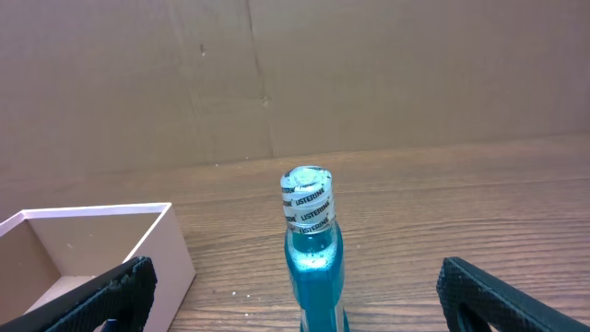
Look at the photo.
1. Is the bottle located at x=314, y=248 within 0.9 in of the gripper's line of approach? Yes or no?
No.
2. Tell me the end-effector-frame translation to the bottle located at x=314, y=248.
Right 0.5 in; down 1.8 in; forward 2.7 in.
